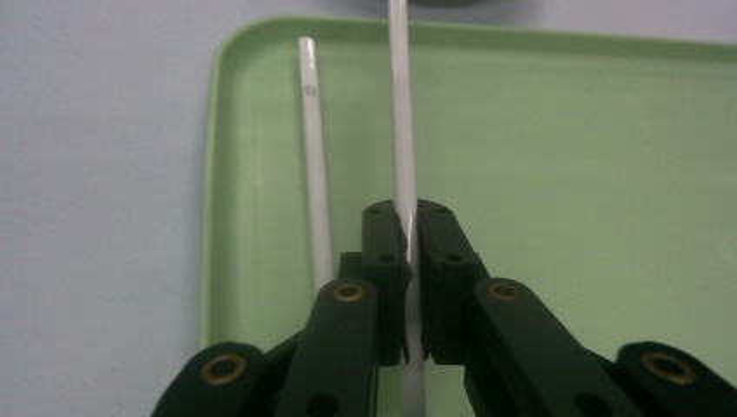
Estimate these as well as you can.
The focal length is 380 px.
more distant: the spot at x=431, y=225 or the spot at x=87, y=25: The spot at x=87, y=25.
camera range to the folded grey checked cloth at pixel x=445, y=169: Not in this picture.
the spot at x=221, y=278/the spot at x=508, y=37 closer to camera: The spot at x=221, y=278.
